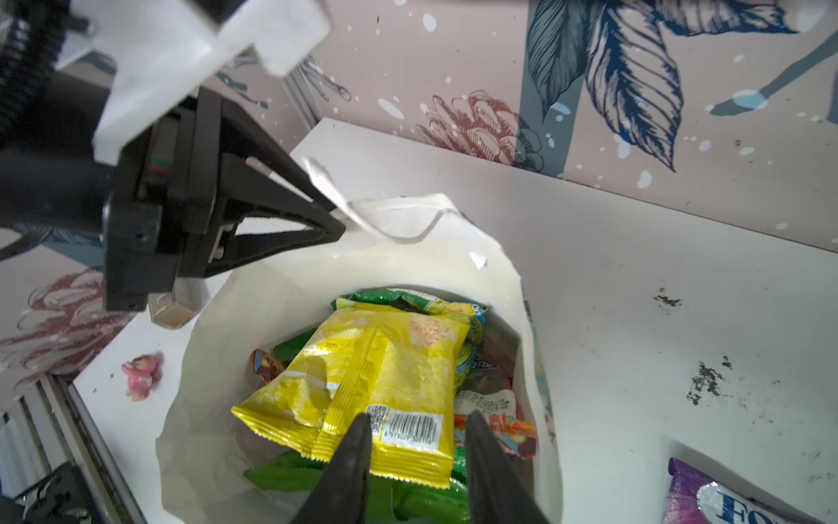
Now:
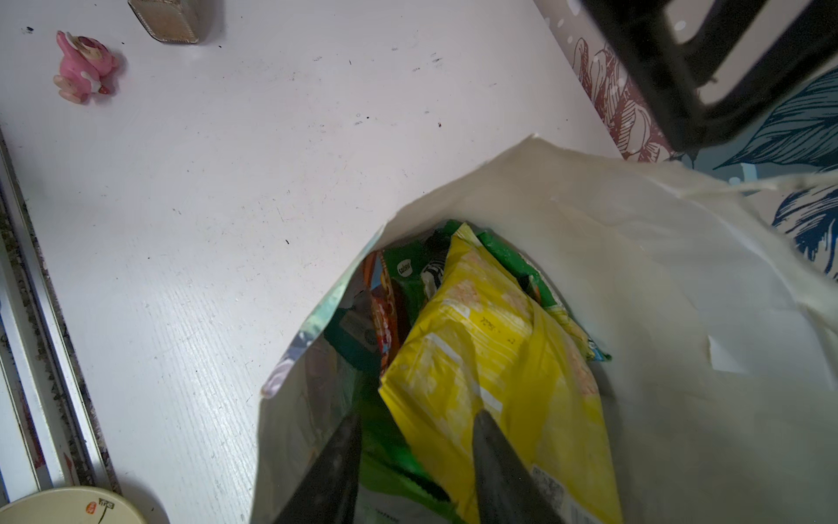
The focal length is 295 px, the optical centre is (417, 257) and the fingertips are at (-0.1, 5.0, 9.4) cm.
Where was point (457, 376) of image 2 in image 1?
[300, 384]
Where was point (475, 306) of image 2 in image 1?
[320, 340]
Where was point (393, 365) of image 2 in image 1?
[250, 397]
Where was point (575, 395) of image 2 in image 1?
[409, 348]
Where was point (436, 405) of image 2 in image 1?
[282, 405]
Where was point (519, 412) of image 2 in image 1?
[351, 381]
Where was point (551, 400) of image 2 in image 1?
[382, 362]
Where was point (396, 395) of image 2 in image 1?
[247, 411]
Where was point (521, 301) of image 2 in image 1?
[365, 317]
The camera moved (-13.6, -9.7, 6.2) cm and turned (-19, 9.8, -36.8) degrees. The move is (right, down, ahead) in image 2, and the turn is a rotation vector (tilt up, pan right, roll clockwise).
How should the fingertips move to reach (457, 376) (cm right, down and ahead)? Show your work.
Match in image 1: (300, 384)
Lens distortion: small
Corrected for the turn = (300, 384) rotated by (19, -9.8, 36.8) degrees = (219, 178)
Disparity in x = 219 − 457 = -238 px
Pixels from centre = 219 − 417 = -198 px
Depth = (focal length × move right − pixels from centre × move ahead) ÷ disparity = (295 × (-13.6) − (-198) × 6.2) ÷ (-238) = (-4012 − (-1227.6)) ÷ (-238) = -2784.4 ÷ (-238) = 11.7 cm
Right of the camera ≈ 1.6 cm
Down from the camera ≈ 4.4 cm
Offset = (right, down, depth) − fingertips = (1.6, 4.4, 11.7) − (-0.1, 5.0, 9.4) = (1.7, -0.6, 2.3) cm
If I closed now, would that point be between the fingertips? no
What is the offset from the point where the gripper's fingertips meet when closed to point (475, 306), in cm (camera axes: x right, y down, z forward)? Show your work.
Match in image 1: (320, 340)
Lens distortion: small
Corrected for the turn = (320, 340) rotated by (19, -9.8, 36.8) degrees = (261, 152)
Disparity in x = 261 − 475 = -214 px
Pixels from centre = 261 − 417 = -156 px
Depth = (focal length × move right − pixels from centre × move ahead) ÷ disparity = (295 × (-13.6) − (-156) × 6.2) ÷ (-214) = (-4012 − (-967.2)) ÷ (-214) = -3044.8 ÷ (-214) = 14.2 cm
Right of the camera ≈ 2.8 cm
Down from the camera ≈ 2.2 cm
Offset = (right, down, depth) − fingertips = (2.8, 2.2, 14.2) − (-0.1, 5.0, 9.4) = (2.9, -2.8, 4.8) cm
If I closed now, would that point be between the fingertips? no
